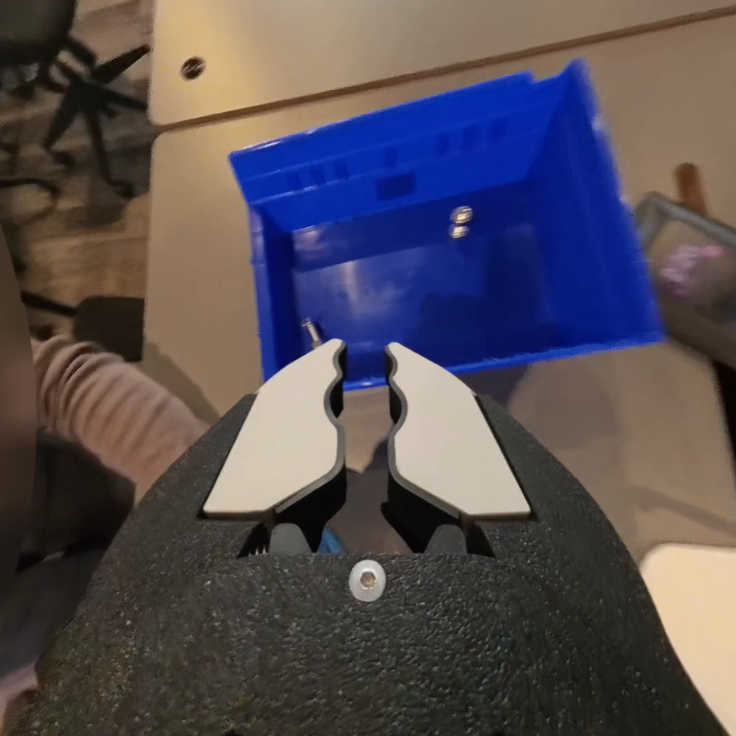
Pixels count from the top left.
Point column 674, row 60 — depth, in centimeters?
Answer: Approx. 31.2cm.
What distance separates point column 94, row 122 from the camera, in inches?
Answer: Approx. 50.9in.
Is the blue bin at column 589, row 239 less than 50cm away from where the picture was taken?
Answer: Yes.
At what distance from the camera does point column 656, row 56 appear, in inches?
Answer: Approx. 12.4in.
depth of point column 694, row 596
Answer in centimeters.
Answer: Approx. 24.9cm.
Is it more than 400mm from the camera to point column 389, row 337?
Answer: No.
